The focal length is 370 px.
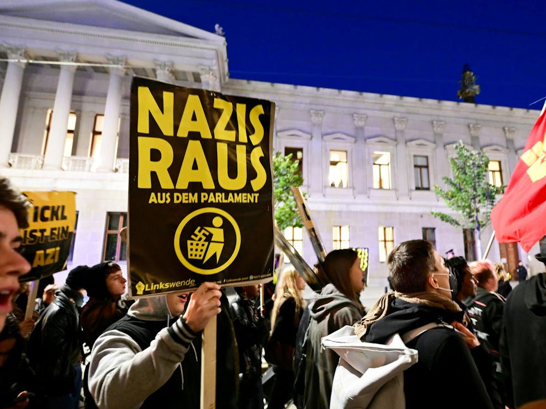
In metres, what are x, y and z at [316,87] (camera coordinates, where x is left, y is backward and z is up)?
(-2.53, -20.39, 6.50)

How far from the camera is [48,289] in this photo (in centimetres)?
589

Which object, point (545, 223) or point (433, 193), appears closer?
point (545, 223)

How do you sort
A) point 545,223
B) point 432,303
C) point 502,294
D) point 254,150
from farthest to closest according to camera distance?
point 502,294, point 545,223, point 254,150, point 432,303

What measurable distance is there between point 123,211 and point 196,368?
16201 mm

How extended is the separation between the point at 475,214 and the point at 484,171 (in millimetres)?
2344

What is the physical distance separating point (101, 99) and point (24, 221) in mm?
21318

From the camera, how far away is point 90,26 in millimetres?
19065

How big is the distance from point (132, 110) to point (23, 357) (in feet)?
6.60

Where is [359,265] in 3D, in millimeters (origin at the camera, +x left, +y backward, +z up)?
(-783, -3227, -544)

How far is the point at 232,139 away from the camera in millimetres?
2392

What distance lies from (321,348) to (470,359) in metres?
1.25

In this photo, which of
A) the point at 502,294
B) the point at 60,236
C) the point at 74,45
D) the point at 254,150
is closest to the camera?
the point at 254,150

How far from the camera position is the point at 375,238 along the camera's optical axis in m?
19.6

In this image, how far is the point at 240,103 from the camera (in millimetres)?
2468

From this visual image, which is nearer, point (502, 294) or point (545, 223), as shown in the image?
point (545, 223)

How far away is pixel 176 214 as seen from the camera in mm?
2164

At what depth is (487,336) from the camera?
11.6 feet

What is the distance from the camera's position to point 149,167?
2.14 meters

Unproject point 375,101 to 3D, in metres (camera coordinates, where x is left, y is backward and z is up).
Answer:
(-6.07, -21.04, 6.05)

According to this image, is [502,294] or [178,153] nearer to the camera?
[178,153]

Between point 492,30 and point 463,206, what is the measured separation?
10.4 meters

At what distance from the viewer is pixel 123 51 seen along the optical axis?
19193 mm
